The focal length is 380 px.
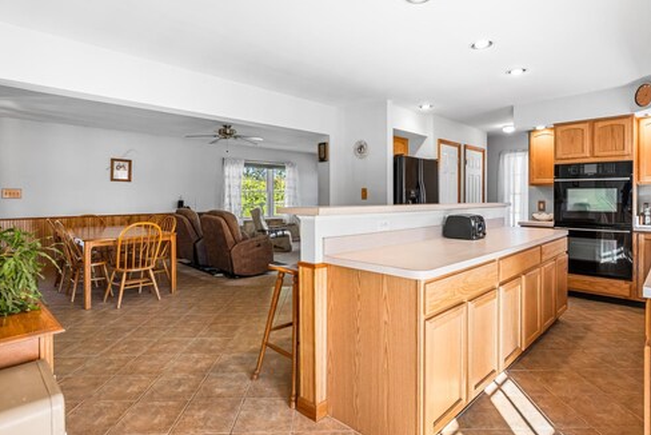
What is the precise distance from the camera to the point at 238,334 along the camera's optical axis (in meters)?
3.34

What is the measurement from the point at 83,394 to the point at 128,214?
5.32m

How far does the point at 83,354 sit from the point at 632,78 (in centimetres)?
557

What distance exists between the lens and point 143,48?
3134 mm

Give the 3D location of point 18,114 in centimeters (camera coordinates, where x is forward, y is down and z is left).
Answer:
(566, -152, 449)

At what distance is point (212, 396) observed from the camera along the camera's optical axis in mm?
2308

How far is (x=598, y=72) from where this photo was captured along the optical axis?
11.5 ft

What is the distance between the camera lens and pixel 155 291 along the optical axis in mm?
4619

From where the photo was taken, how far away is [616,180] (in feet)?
12.9

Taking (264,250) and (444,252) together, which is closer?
(444,252)

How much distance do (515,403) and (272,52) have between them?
3079 millimetres

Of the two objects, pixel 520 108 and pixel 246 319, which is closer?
pixel 246 319

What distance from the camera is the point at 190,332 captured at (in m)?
3.38

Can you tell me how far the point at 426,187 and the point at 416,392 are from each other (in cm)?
373

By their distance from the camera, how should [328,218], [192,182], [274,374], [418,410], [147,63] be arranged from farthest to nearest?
[192,182]
[147,63]
[274,374]
[328,218]
[418,410]

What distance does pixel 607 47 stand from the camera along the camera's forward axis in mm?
2906

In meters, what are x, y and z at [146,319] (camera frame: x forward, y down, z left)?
(3.75, 0.99, 1.74)

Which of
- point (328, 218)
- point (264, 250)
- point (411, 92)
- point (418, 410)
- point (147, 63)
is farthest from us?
point (264, 250)

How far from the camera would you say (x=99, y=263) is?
14.7ft

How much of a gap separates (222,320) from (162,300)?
1127 millimetres

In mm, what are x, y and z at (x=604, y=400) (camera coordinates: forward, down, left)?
(2142, 1067, -1632)

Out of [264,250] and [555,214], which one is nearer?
[555,214]

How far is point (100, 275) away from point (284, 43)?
448cm
